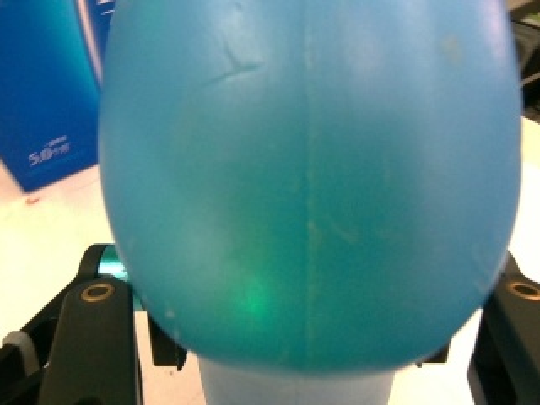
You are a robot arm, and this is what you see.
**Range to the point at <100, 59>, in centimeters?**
27.4 centimeters

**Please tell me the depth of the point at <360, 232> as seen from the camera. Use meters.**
0.056 meters

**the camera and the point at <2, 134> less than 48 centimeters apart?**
Yes

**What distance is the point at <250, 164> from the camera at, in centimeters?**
5.3 centimeters

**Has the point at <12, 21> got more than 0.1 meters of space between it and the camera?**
Yes

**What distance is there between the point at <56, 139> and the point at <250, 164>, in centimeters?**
29.8 centimeters

